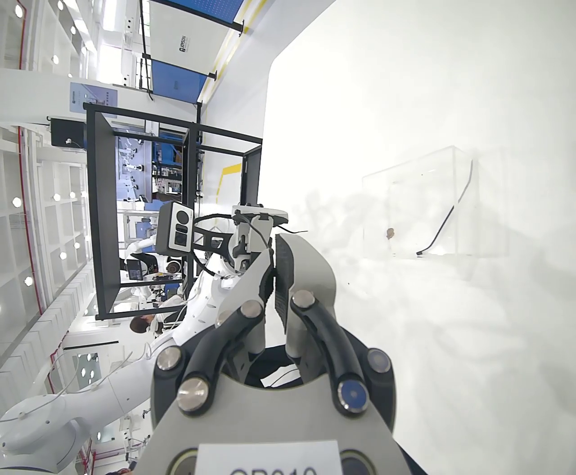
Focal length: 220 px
[request] Does the camera see the spot at pixel x=447, y=435 at a greater distance than the spot at pixel x=311, y=32?
[reply] no
[request] Does the camera see the spot at pixel x=98, y=346 at a greater distance than the spot at pixel x=192, y=45?
[reply] yes
[request] Does the camera see the spot at pixel x=461, y=297 at a greater distance than the spot at pixel x=87, y=334?
[reply] no
[request] From this vantage point, how far off is the spot at pixel x=332, y=132?
[reply] 350 millimeters
[request] Based on this photo, what's the distance between the spot at pixel x=461, y=297 and the spot at pixel x=98, y=346?
[reply] 5756 millimeters
